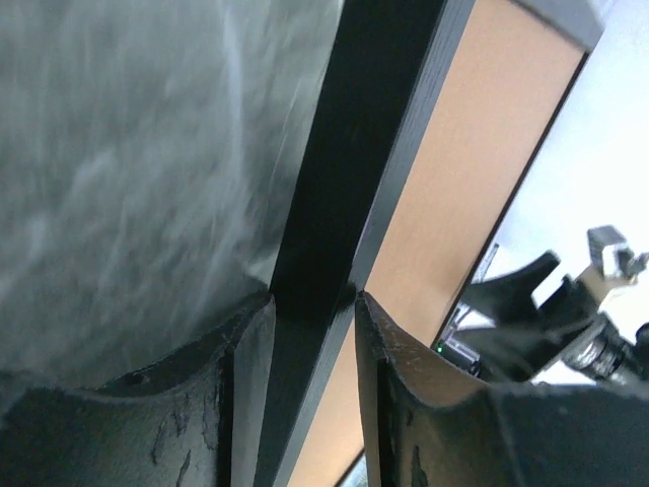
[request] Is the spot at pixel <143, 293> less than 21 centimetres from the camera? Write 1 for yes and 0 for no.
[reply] 1
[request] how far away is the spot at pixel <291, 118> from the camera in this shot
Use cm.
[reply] About 11.3 centimetres.
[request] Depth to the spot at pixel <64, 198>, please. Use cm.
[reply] About 7.3 centimetres.
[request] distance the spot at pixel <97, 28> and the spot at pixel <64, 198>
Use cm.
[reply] About 2.7 centimetres.
